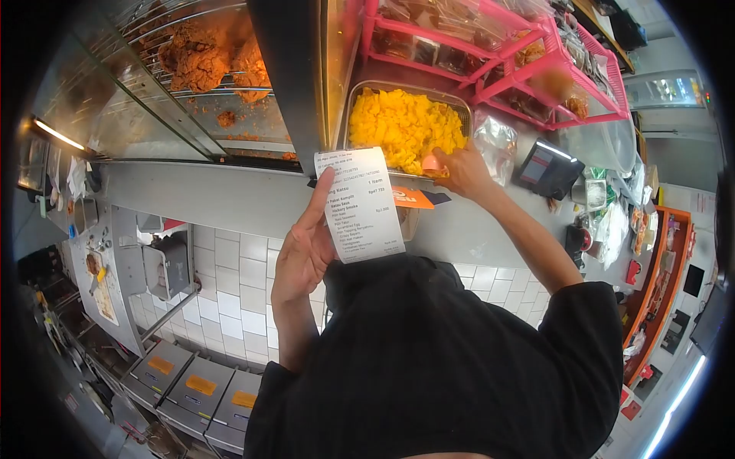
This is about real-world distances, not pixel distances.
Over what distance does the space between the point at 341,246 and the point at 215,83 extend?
0.267 m

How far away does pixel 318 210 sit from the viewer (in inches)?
9.33

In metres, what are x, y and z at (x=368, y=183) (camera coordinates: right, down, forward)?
(-0.005, -0.045, 0.253)

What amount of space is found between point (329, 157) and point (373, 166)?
5.3 cm

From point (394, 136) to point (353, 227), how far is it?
0.989ft

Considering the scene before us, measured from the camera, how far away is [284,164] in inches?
16.45

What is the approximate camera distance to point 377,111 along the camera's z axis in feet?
1.582

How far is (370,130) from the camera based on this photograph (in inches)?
19.08

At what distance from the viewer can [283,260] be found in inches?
9.49

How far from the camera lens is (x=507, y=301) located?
5.201ft

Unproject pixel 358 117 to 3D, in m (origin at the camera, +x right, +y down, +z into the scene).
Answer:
(-0.031, -0.230, 0.469)

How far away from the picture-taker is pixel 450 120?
19.82 inches

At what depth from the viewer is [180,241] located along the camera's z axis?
3.852ft

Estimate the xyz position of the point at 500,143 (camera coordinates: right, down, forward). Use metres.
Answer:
(0.352, -0.226, 0.556)

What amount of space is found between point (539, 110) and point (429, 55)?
35.7cm

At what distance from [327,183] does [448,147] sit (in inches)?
14.76

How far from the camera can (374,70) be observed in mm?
540
